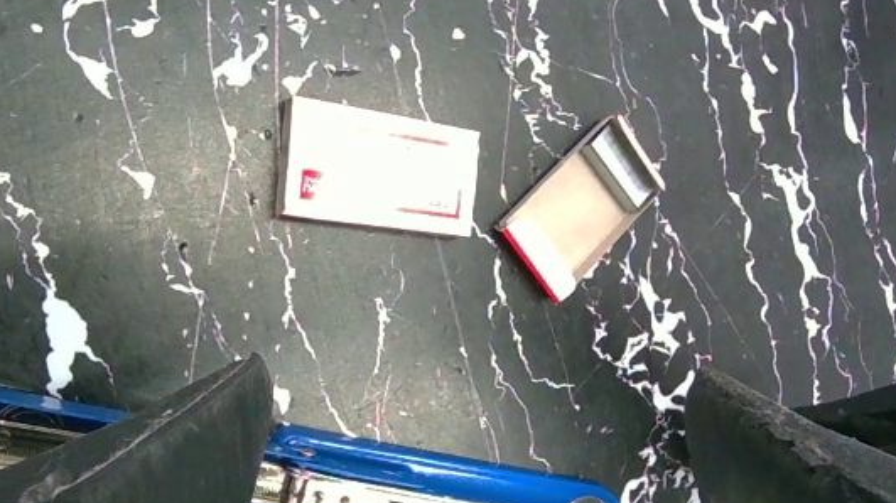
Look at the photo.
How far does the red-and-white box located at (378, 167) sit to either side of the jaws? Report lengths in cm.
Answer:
left by 3.3
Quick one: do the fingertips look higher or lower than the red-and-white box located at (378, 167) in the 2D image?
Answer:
lower
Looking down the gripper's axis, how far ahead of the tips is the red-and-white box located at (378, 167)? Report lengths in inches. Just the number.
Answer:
4.3
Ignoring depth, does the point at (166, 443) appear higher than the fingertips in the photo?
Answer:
no
